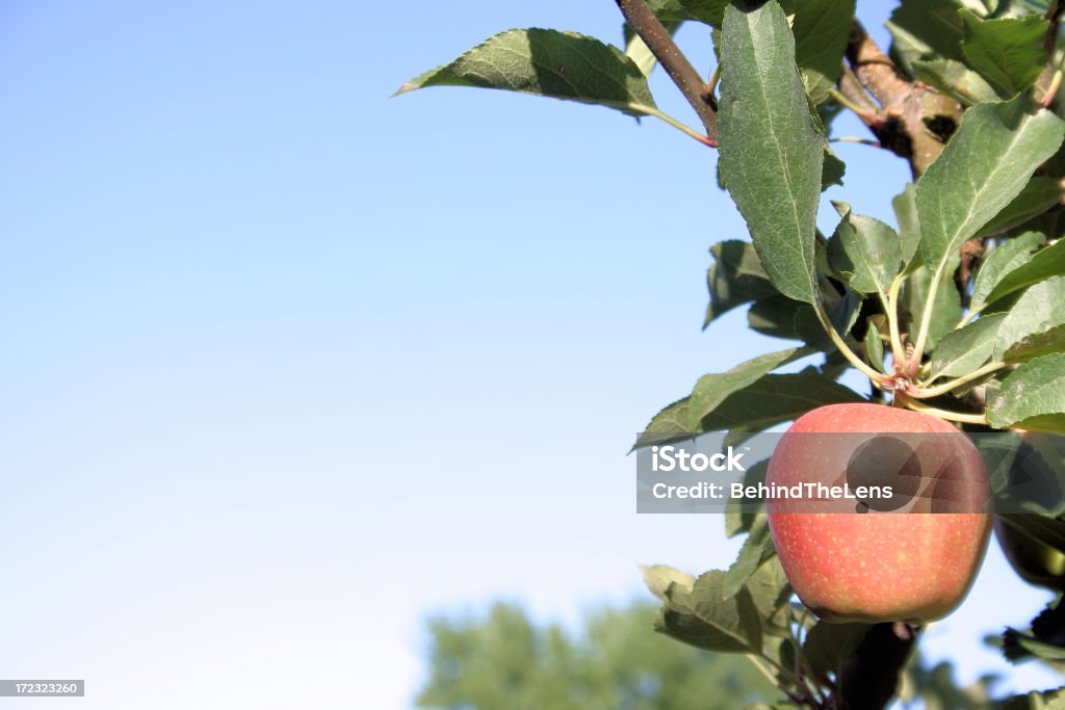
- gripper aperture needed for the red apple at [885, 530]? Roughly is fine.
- 7 cm
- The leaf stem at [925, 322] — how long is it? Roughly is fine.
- 4 cm
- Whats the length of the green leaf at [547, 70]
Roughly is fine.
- 8 cm
